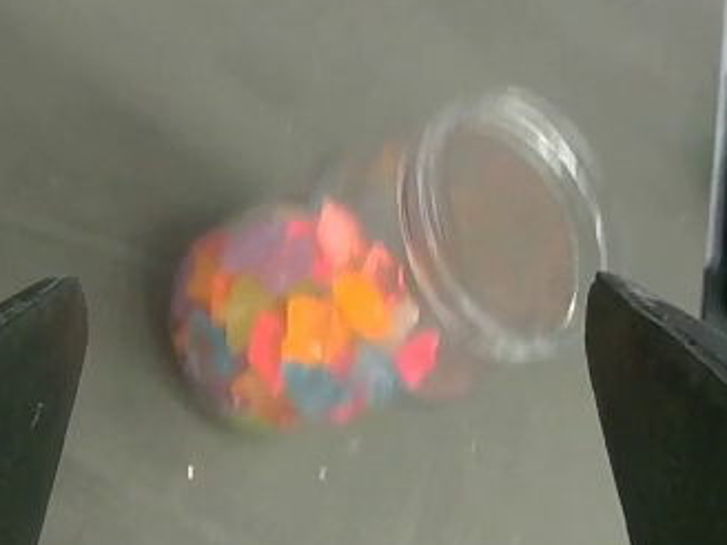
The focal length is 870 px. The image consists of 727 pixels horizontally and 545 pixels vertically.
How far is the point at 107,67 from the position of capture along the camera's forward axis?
0.288 meters

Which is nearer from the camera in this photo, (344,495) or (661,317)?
(661,317)

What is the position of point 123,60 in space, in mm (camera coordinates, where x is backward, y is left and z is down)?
(-292, 84, -73)

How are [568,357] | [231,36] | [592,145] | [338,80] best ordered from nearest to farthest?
[231,36] → [338,80] → [568,357] → [592,145]

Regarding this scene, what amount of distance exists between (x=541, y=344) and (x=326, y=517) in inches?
4.74

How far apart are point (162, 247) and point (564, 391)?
195 mm

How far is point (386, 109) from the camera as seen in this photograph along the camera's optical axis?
36.8cm

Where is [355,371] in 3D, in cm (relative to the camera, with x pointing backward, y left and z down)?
(-24.0, 0.2, 2.6)

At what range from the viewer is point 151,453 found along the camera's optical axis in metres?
0.264

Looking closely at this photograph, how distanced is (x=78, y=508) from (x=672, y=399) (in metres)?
0.186

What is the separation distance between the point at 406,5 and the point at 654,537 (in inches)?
12.46

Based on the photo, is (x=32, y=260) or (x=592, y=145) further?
(x=592, y=145)

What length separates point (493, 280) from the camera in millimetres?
207

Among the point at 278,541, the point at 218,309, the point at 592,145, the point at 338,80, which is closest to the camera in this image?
the point at 218,309

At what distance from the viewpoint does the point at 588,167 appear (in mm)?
448

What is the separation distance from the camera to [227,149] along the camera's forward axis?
0.310m

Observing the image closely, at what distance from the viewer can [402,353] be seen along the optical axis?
23.0 centimetres

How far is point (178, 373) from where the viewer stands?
277 millimetres

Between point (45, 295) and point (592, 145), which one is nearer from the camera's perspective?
point (45, 295)

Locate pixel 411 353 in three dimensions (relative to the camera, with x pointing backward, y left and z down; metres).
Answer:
(-0.229, -0.012, 0.021)

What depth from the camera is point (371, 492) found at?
31.1cm

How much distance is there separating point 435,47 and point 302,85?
3.43 inches

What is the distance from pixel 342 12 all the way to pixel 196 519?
216mm
